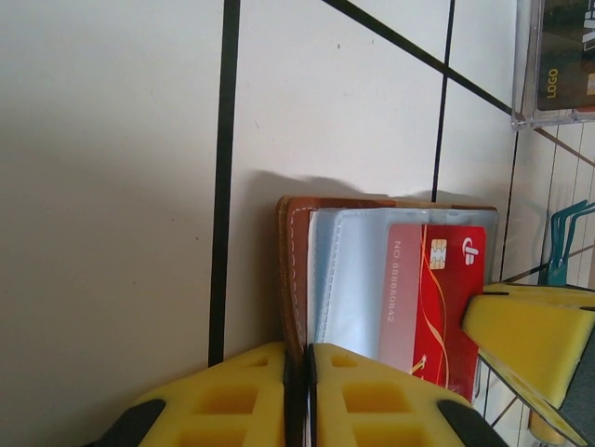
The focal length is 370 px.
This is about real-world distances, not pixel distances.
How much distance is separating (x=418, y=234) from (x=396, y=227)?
1.3 centimetres

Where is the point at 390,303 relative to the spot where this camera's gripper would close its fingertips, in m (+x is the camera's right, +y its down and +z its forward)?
(0.029, -0.009, 0.024)

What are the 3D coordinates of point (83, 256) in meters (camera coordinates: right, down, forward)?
(-0.036, 0.005, 0.061)

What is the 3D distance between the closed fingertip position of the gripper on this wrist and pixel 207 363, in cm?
2.5

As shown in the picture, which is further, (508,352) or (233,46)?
(508,352)

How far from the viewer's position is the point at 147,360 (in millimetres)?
71

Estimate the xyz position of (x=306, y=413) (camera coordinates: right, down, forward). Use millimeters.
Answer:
(3, 45, 87)

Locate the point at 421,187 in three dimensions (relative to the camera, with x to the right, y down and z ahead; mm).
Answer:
(48, -14, 140)

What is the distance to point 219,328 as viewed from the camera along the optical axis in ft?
0.271

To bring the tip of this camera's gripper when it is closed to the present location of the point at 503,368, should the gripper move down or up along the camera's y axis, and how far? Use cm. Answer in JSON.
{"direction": "down", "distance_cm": 2.1}

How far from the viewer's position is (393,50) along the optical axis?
117 millimetres

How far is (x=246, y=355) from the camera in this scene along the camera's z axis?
0.081 metres

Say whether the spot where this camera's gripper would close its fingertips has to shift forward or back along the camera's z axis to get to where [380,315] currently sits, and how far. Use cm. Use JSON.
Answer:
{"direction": "forward", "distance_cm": 2.1}

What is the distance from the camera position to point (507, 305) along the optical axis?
137mm

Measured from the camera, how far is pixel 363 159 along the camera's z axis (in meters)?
0.113

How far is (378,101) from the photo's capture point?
0.377 feet

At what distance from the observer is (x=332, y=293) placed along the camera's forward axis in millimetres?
97

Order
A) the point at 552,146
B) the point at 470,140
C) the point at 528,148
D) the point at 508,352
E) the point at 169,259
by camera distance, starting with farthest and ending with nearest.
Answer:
1. the point at 552,146
2. the point at 528,148
3. the point at 470,140
4. the point at 508,352
5. the point at 169,259

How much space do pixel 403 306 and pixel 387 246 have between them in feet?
0.077

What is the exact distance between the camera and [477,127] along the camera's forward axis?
17.1 cm

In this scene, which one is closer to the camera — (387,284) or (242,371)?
(242,371)

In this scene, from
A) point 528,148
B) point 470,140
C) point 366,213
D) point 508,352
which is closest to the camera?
point 366,213

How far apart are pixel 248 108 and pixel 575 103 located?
0.676 feet

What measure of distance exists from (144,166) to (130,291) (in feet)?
0.076

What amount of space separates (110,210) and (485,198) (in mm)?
182

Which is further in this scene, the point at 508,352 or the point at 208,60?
the point at 508,352
